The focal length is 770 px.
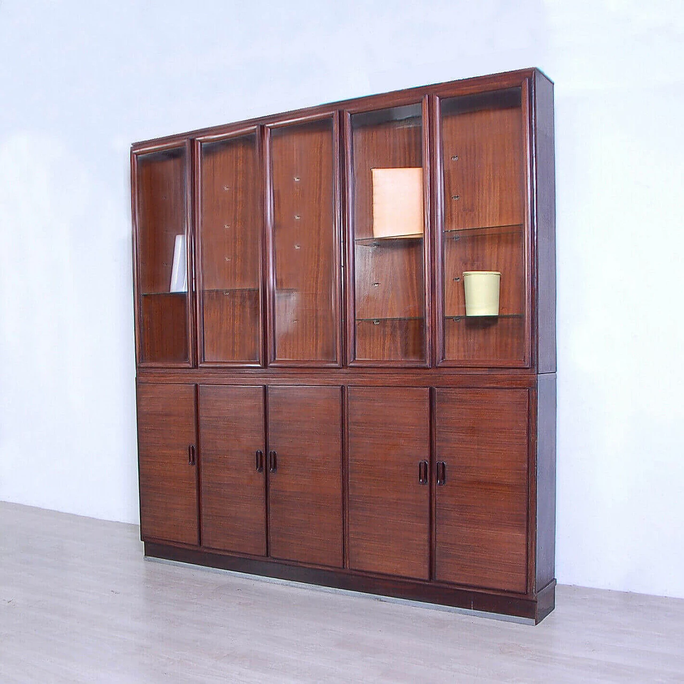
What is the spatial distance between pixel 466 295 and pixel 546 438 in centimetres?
63

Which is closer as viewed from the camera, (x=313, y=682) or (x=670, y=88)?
(x=313, y=682)

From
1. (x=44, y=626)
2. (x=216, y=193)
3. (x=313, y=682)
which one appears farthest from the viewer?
(x=216, y=193)

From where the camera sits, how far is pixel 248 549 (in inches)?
134

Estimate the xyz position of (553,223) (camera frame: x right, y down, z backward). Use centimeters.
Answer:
(84, -47, -307)

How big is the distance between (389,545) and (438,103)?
175 centimetres

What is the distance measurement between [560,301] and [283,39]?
195 cm

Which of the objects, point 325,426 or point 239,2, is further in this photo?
point 239,2

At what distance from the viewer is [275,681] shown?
2371mm

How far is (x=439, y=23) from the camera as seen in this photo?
11.3 ft

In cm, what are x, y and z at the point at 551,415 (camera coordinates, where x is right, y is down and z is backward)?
(82, 29, -302)

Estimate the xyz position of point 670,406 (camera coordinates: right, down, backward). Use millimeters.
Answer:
(1286, 252, -3012)

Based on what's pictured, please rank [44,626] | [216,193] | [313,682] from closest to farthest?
1. [313,682]
2. [44,626]
3. [216,193]

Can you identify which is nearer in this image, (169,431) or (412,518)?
(412,518)

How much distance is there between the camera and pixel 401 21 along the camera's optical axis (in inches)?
140

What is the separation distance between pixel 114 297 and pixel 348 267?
1936 mm

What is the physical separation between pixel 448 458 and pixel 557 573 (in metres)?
0.78

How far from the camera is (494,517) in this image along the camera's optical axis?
2855 mm

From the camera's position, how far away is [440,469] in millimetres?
2957

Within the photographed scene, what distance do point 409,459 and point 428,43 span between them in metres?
1.87

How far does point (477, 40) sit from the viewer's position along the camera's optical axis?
3359mm

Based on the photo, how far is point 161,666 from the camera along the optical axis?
8.20 ft

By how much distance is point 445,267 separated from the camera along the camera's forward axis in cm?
305
